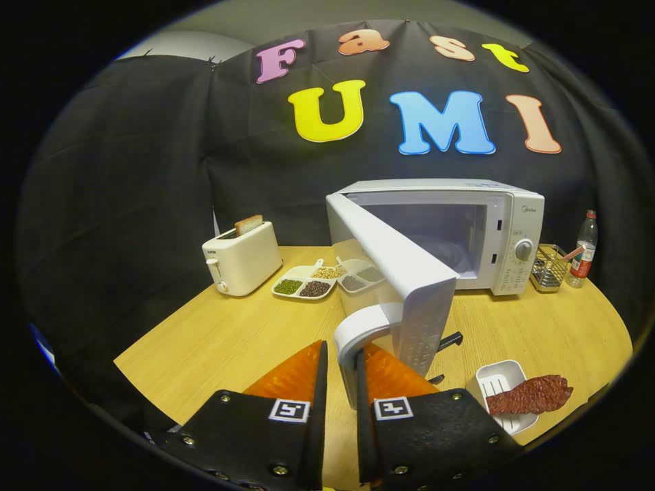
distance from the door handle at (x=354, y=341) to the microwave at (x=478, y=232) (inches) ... 15.4
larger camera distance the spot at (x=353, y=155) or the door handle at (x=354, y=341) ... spot at (x=353, y=155)
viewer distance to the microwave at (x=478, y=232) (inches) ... 14.5
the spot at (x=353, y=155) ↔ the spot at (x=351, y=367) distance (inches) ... 30.8
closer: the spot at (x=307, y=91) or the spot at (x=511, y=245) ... spot at (x=511, y=245)
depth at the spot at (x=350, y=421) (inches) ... 7.3
